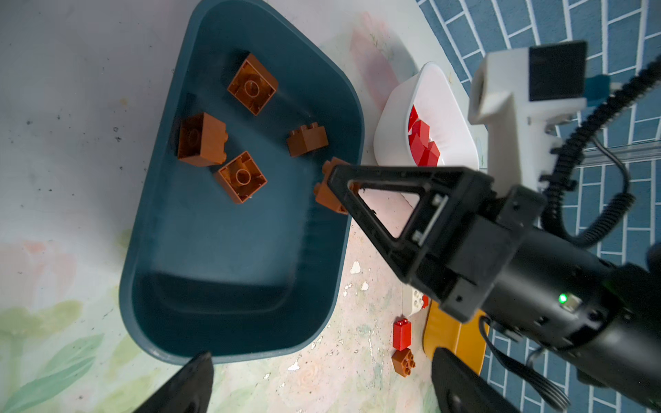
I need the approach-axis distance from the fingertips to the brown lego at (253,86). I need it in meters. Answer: 0.184 m
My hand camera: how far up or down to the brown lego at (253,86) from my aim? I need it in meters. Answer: 0.099 m up
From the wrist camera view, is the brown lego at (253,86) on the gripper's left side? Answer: yep
